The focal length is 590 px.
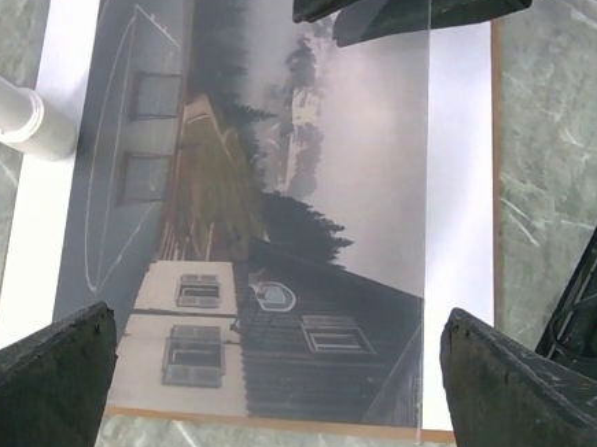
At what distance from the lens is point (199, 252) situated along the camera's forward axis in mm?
359

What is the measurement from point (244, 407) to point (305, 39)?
23.3 centimetres

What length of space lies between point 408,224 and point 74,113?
9.19 inches

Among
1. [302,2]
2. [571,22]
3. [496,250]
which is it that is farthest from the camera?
[571,22]

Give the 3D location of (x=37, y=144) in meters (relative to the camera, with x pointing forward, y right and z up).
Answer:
(0.351, -0.153, 0.046)

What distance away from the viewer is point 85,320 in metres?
0.128

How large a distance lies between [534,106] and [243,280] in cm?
20.2

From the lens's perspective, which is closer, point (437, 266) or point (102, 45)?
point (437, 266)

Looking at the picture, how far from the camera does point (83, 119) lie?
398 mm

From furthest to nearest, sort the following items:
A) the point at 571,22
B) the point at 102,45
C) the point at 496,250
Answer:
the point at 102,45, the point at 571,22, the point at 496,250

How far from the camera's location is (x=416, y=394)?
0.321 m

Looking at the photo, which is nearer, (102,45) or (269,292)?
(269,292)

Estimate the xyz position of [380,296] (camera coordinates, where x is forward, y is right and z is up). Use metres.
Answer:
(0.336, 0.047, -0.042)

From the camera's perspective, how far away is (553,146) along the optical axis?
0.348 meters

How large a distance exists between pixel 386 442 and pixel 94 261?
206mm

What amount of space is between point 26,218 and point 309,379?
0.211m

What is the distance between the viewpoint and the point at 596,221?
0.333 meters

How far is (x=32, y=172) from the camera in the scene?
1.290ft

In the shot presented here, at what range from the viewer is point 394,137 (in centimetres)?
36.0

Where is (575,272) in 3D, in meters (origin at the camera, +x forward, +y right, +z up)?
(0.328, 0.155, -0.027)

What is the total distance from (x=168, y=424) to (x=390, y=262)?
0.523 feet

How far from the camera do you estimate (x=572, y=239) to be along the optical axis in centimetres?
33.3

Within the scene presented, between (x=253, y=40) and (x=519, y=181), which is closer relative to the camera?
(x=519, y=181)
